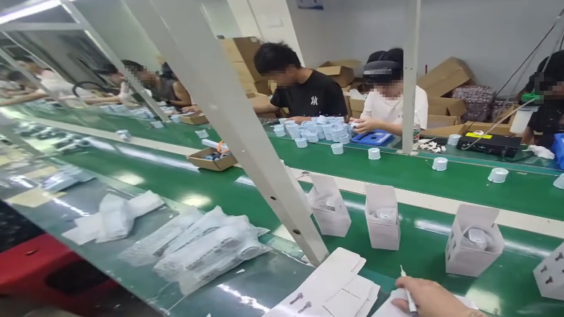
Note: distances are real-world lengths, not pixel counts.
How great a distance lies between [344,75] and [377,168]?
2.81 m

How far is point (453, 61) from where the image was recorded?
8.319 feet

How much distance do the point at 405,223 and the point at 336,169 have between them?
61.1 centimetres

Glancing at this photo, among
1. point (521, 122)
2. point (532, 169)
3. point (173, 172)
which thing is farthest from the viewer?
point (173, 172)

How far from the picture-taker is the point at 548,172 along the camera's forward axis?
589 mm

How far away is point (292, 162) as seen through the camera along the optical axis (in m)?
1.42

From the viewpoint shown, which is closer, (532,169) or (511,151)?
(532,169)

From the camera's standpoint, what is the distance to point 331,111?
5.310 feet

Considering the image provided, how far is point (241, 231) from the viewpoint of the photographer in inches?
25.30

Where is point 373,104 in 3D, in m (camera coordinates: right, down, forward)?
(0.520, -0.431, 1.314)

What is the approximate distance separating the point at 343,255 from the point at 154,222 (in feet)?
2.49

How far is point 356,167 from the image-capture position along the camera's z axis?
106.5 centimetres

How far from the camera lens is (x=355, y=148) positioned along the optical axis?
3.564 feet

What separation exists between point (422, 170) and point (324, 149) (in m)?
0.53

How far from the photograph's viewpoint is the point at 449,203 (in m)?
0.60

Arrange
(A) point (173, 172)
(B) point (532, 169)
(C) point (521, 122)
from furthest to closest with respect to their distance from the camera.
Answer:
(A) point (173, 172) → (C) point (521, 122) → (B) point (532, 169)

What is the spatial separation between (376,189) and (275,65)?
1282mm

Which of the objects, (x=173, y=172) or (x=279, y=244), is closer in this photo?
(x=279, y=244)

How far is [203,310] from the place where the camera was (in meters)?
0.55

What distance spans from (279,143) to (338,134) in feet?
1.46

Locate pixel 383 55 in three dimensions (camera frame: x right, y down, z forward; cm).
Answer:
(43.4, -60.1, 99.3)

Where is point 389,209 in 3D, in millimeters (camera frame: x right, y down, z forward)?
(226, 145, 450)
